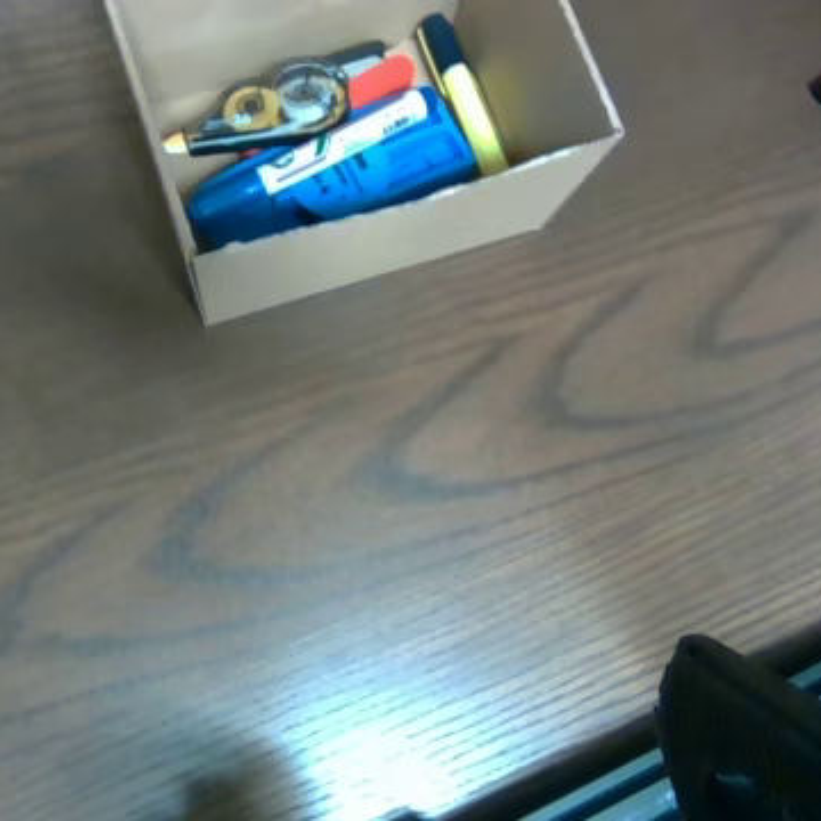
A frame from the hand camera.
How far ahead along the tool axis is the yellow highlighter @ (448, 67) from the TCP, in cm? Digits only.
36
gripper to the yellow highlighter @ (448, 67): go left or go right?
right
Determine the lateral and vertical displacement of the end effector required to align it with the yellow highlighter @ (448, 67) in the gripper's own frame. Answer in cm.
7 to the right, 6 up
